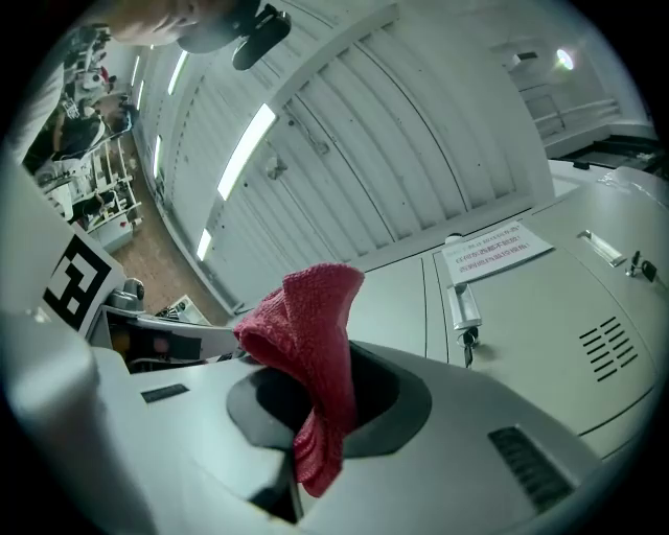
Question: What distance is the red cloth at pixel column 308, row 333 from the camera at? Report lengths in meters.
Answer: 0.062 m, roughly.

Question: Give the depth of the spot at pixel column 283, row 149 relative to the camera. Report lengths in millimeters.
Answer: I'd say 1429 mm.

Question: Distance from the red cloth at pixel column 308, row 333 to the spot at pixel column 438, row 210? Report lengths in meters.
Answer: approx 1.548 m

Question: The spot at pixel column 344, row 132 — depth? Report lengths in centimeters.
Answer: 115.6 cm from the camera.

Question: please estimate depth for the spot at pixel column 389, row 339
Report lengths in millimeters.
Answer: Roughly 262 mm from the viewpoint.

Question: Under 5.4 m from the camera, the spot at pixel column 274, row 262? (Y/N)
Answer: Y

